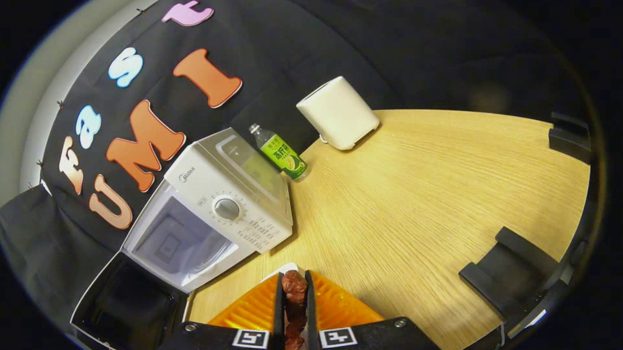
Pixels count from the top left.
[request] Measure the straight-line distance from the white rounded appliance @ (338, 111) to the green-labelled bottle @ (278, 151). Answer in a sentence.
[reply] The white rounded appliance @ (338, 111) and the green-labelled bottle @ (278, 151) sit about 0.193 metres from each other.
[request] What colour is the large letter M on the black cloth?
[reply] The letter M is orange.
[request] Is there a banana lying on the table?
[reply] No, there isn't.
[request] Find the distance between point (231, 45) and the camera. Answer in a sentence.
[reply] The distance from the camera to point (231, 45) comes out to 0.570 metres.
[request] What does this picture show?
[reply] A gripper holds a reddish-brown object over a wooden table with a microwave, a bottle and a white rounded item, in front of a black cloth with colourful letters.
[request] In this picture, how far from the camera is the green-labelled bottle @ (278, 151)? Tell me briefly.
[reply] The depth at the green-labelled bottle @ (278, 151) is 0.518 metres.
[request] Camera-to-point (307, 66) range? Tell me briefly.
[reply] From the lens, point (307, 66) is about 0.655 metres away.
